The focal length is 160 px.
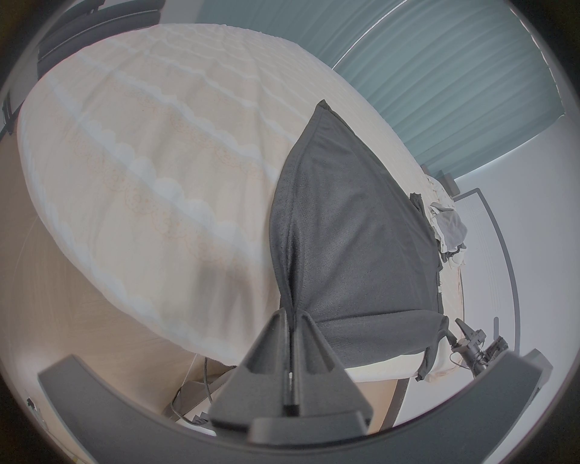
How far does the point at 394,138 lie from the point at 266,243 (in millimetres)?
1047

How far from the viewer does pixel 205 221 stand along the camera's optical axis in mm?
103

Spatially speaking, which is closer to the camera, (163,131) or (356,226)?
(163,131)

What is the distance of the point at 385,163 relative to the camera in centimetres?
38.7

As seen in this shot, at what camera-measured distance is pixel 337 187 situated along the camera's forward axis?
0.185m

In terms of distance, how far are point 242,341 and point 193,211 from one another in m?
0.099

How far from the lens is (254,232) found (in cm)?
12.1

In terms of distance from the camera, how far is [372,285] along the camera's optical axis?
0.167 m

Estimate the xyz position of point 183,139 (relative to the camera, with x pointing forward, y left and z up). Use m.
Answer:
(0.108, 0.092, 0.081)

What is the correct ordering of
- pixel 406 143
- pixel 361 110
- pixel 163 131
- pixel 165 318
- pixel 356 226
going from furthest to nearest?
1. pixel 406 143
2. pixel 361 110
3. pixel 356 226
4. pixel 163 131
5. pixel 165 318

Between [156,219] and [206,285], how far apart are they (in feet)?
0.179

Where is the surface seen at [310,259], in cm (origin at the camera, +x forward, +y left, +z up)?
(13.2, -1.8, -2.3)

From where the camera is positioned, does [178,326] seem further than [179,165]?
No

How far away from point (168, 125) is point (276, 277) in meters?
0.163

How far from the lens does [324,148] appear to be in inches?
7.98

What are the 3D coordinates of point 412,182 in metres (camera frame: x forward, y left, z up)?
(0.553, -0.532, 0.216)

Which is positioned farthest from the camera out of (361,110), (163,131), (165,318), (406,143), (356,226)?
(406,143)

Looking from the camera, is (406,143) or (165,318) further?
(406,143)

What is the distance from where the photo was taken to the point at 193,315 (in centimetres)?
8.4

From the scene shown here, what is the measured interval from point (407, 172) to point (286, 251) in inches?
29.25

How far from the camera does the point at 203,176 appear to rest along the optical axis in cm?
11.0

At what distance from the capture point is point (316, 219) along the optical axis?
14.9cm

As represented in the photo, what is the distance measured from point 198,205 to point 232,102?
148mm
